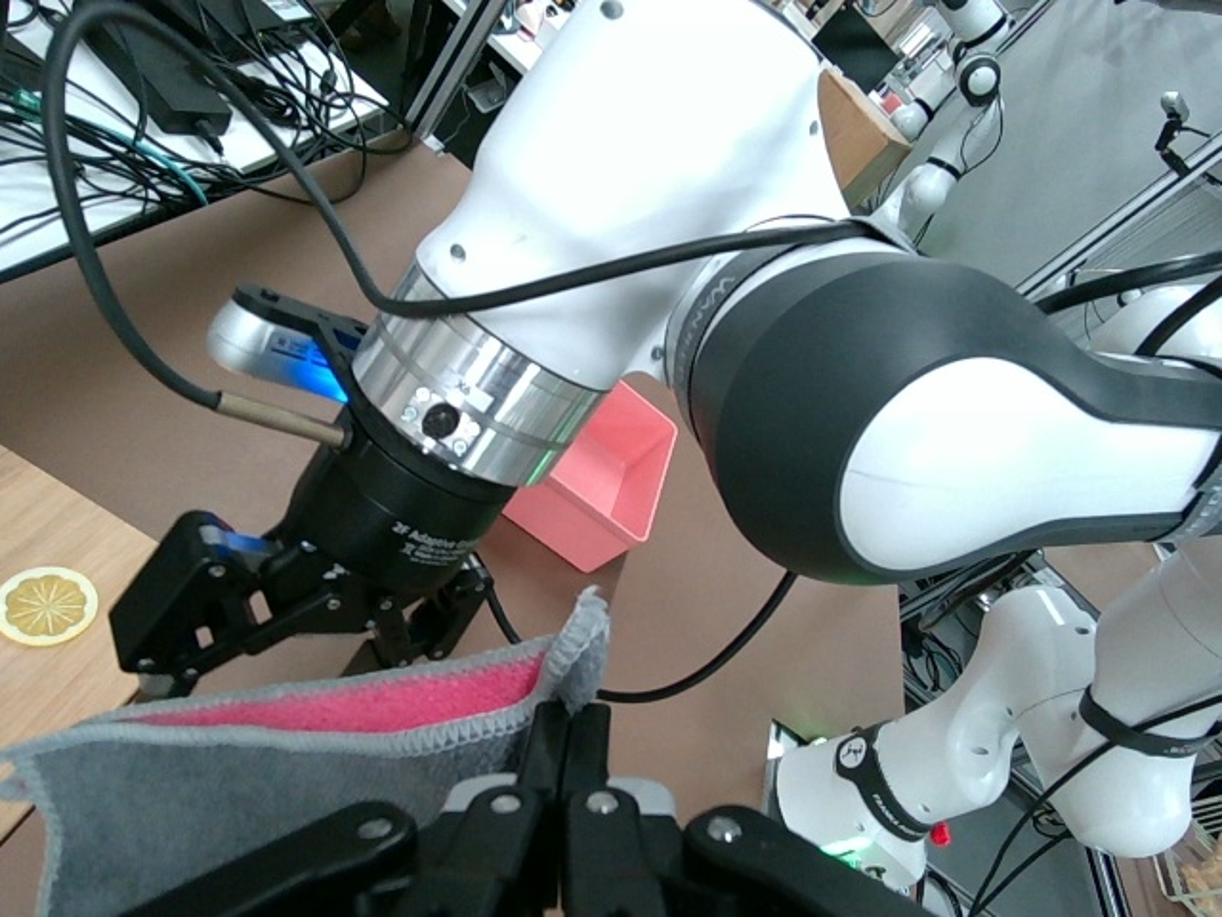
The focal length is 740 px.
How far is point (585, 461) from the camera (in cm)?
105.8
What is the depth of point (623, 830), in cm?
11.0
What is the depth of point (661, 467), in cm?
101.3
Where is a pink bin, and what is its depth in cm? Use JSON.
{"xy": [587, 526], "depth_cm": 89.2}
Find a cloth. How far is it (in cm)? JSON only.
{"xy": [149, 793], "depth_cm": 15.9}
